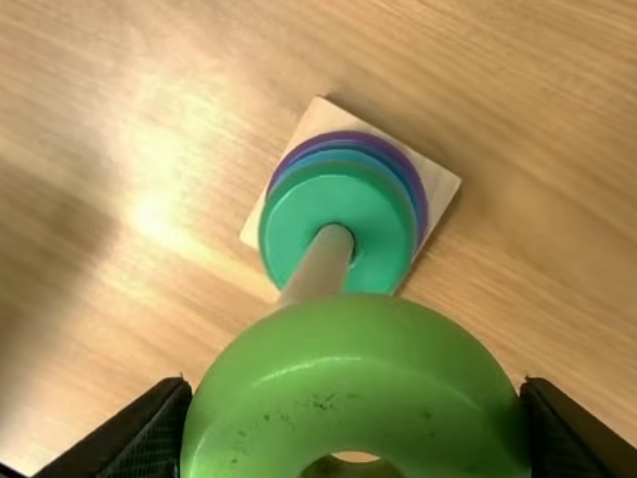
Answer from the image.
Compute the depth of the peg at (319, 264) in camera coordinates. 159mm.
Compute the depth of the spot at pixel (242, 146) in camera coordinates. 299mm.
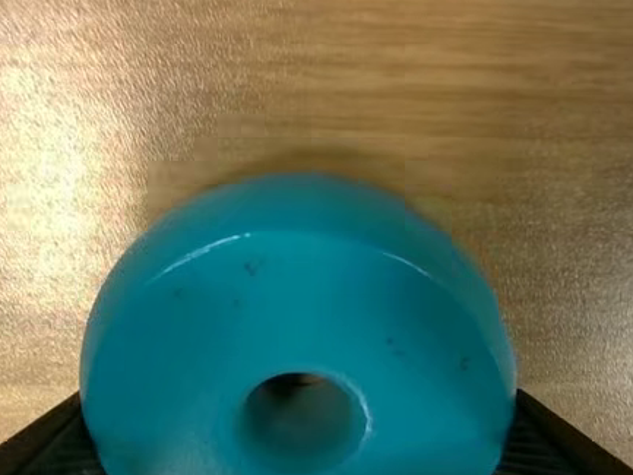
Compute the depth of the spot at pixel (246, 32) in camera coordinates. 77mm.
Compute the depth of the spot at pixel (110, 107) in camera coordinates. 80mm.
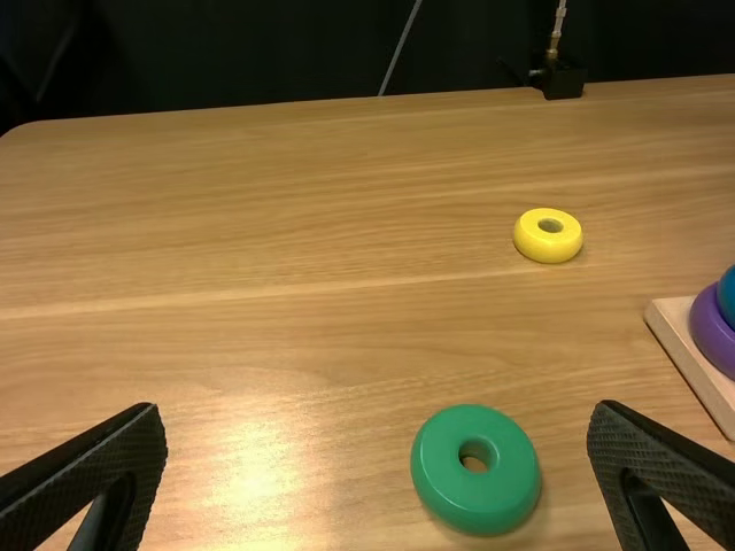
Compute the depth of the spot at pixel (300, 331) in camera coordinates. 284mm.
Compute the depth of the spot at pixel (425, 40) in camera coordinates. 603mm.
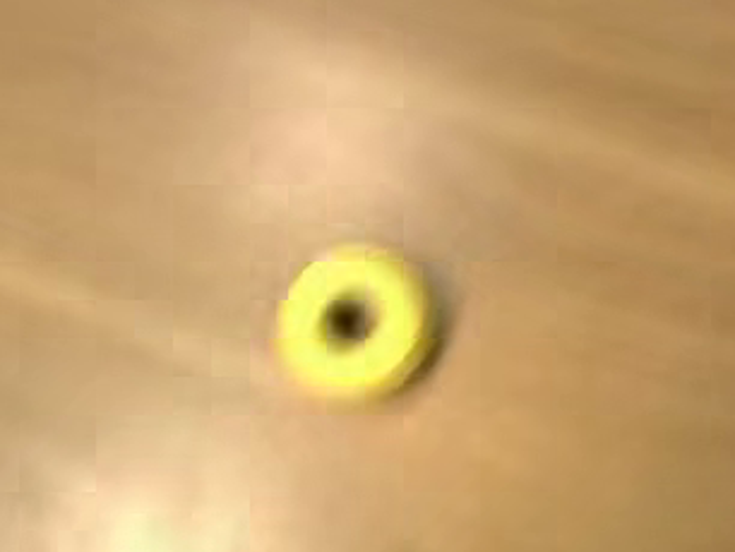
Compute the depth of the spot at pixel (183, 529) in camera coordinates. 303mm.
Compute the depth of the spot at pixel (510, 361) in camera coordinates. 300mm.
